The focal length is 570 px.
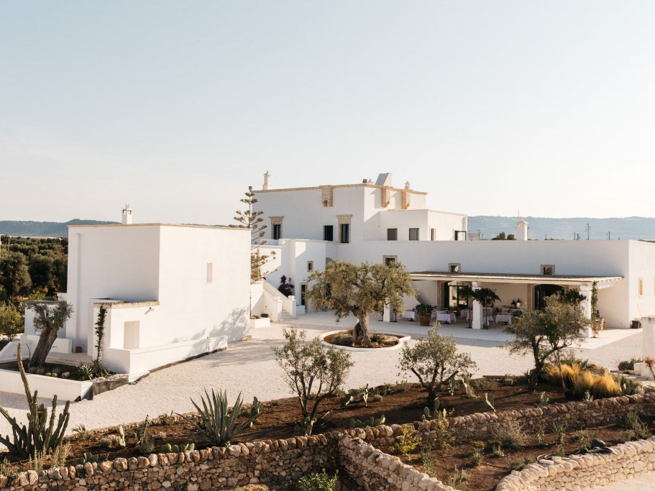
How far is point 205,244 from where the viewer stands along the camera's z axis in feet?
59.1

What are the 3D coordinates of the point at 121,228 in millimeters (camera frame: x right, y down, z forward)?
(-6053, -507, 16715)

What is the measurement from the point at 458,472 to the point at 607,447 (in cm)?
279

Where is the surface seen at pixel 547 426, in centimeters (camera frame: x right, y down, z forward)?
(390, 321, 1026)

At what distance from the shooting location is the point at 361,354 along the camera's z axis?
1695cm

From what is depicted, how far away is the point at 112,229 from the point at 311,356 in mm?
9450

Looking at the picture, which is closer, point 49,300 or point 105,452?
point 105,452

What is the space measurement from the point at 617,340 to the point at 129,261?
16.1 meters

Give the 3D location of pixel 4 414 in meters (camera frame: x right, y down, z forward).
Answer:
(-4.59, 2.40, 8.04)

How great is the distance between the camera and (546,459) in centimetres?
865

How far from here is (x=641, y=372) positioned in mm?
14011

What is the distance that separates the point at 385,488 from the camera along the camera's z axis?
7920mm

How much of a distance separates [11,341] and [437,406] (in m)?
12.9

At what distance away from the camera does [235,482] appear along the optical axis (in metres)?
8.22

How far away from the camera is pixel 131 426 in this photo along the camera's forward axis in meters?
9.80

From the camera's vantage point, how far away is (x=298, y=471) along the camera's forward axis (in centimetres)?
858

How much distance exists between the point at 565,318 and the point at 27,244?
147 ft

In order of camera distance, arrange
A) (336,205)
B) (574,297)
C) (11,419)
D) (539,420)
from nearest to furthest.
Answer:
(11,419), (539,420), (574,297), (336,205)

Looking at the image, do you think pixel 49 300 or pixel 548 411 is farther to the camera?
pixel 49 300

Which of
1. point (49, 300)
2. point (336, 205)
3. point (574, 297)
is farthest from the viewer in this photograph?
point (336, 205)

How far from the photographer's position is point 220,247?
61.0 ft

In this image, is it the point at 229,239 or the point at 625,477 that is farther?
the point at 229,239

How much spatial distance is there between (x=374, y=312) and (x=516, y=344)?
7053mm
